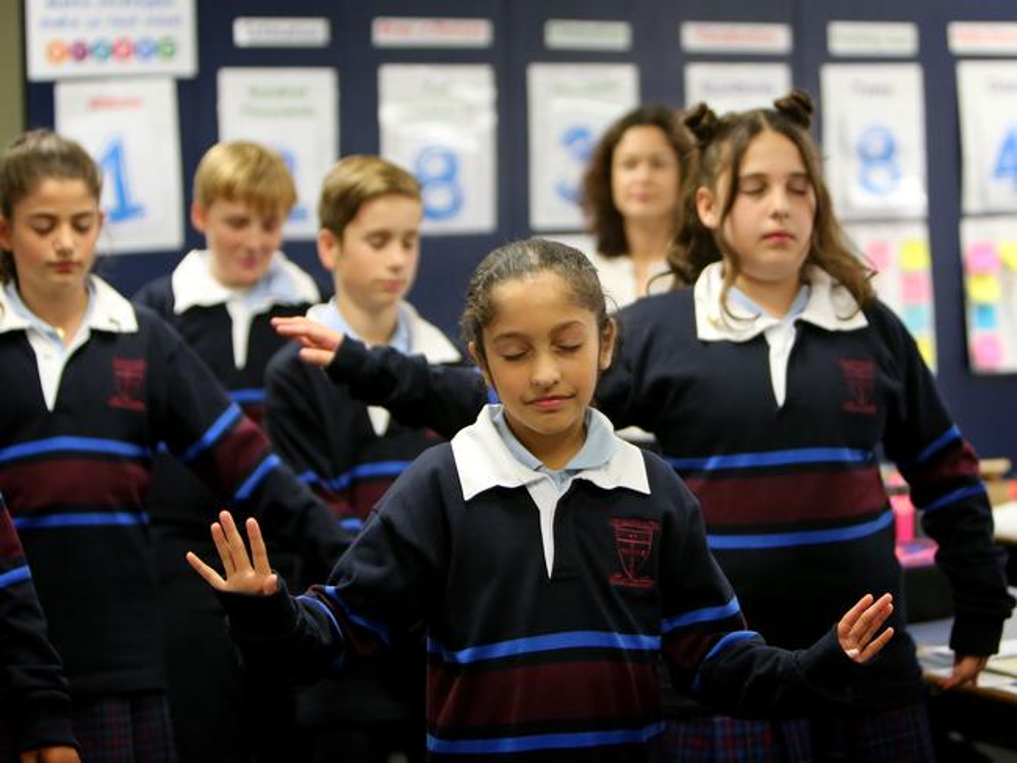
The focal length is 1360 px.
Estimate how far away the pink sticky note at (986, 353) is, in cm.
502.0
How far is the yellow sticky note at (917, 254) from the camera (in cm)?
497.7
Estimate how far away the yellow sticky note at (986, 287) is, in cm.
501.2
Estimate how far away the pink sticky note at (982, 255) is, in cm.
501.6
